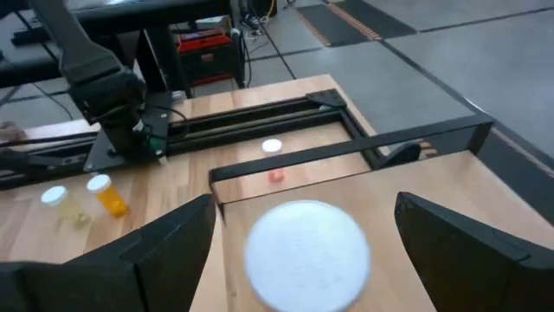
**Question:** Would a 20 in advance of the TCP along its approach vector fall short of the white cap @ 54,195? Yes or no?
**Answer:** No.

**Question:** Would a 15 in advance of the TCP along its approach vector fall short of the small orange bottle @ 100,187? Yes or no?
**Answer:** No.

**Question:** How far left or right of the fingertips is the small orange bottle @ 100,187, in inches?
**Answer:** 9.3 in left.

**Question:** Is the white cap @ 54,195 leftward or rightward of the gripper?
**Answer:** Left.

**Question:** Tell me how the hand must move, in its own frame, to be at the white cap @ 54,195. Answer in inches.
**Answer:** 11.4 in left; 4.3 in down; 8.1 in forward.

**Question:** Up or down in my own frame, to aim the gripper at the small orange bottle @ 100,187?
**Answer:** Down.

